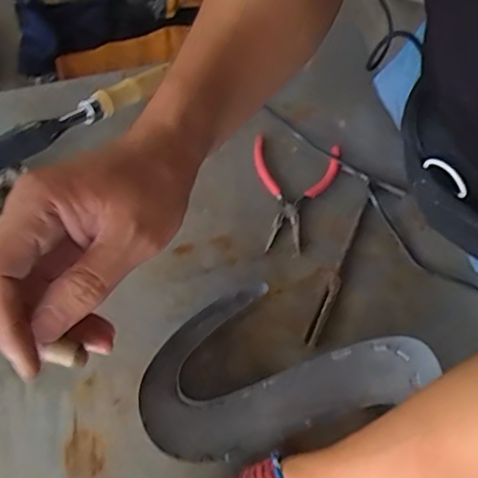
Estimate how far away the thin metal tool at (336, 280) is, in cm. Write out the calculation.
Edge pixels: (370, 196), (308, 346)
Physical span across the view ≈ 17.9 cm
Apparent span = √((370 - 308)² + (346 - 196)²) = 162 px
Focal length ≈ 540 px
Distance from the camera = focal length · physical span / apparent span = 540 · 17.9 / 162 = 59.7 cm
